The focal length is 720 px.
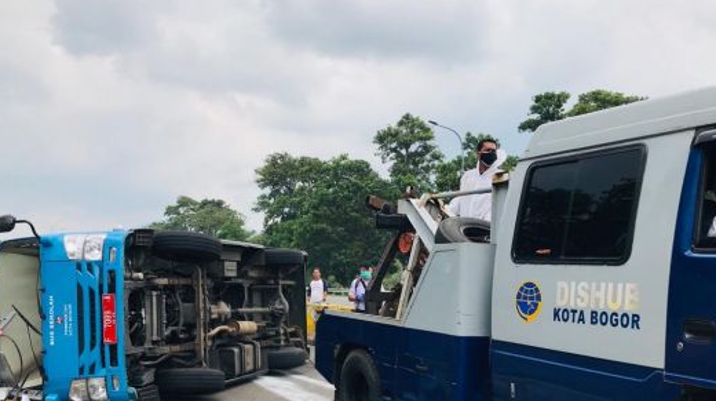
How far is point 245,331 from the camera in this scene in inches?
387

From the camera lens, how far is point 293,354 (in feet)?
35.5

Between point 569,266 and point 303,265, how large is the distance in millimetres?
7233

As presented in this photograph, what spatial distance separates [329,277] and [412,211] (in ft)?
143

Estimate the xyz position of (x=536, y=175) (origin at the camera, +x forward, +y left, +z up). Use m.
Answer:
(4.94, -1.23, 0.17)

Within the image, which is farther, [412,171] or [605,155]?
[412,171]

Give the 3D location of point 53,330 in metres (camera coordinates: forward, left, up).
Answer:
(8.37, 3.50, -1.48)

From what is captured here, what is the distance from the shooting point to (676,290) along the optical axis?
367 cm

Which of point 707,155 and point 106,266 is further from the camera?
point 106,266

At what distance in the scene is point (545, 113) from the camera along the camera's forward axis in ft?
114

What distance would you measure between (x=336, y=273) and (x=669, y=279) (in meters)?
46.7

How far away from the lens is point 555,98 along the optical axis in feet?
113

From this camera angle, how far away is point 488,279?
5236 mm

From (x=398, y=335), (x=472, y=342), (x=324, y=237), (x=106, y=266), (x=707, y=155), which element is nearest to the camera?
(x=707, y=155)

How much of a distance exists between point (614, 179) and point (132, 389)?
6.01m

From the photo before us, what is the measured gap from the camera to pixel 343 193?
49445 millimetres

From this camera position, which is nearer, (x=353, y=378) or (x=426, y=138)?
(x=353, y=378)

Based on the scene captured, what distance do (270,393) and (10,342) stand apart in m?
3.35

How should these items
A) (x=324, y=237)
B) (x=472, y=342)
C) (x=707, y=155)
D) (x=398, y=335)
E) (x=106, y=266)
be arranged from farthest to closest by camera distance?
(x=324, y=237), (x=106, y=266), (x=398, y=335), (x=472, y=342), (x=707, y=155)

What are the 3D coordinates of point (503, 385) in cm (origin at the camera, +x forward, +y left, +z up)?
(486, -98, -125)

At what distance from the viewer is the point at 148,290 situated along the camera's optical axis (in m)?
8.71

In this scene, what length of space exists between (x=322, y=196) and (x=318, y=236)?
109 inches

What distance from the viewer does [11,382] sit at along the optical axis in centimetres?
888
